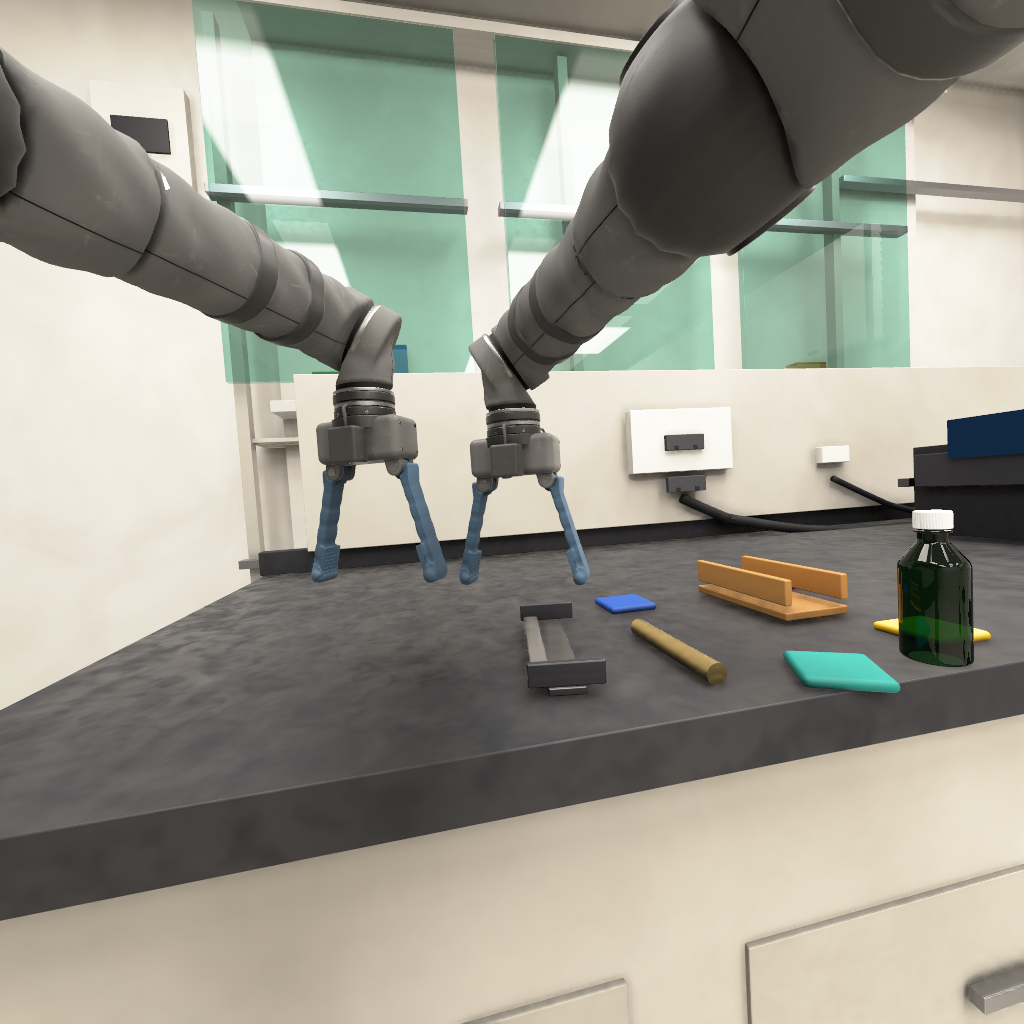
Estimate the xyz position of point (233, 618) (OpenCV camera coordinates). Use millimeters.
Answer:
(-464, 177, 762)

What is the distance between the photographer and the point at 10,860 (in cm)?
26.7

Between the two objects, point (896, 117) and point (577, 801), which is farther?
point (577, 801)

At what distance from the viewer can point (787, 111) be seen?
0.543 ft

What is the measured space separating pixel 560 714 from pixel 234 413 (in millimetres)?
1875

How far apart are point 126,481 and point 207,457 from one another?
290 millimetres

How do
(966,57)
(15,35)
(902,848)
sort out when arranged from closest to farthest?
(966,57) < (902,848) < (15,35)

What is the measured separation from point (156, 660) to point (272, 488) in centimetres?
136.8

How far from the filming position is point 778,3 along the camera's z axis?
0.139 metres

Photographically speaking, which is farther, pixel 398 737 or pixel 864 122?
pixel 398 737

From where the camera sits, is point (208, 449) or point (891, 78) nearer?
point (891, 78)

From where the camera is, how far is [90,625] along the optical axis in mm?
1704

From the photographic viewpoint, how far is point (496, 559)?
4.080 feet

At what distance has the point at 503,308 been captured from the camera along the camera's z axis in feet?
6.201

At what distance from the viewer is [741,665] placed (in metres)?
0.444

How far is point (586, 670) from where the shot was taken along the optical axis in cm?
40.2

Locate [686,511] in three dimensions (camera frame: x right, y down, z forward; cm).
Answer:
(52.5, -0.2, 137.6)

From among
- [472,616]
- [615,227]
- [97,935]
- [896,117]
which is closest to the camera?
[896,117]

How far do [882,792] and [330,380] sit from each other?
4.121 feet

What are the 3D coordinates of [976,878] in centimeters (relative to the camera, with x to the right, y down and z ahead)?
(48.4, 38.2, 47.7)

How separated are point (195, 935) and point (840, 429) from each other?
181.3 centimetres

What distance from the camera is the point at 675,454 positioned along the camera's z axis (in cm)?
132.5

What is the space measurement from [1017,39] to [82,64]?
2.703 meters
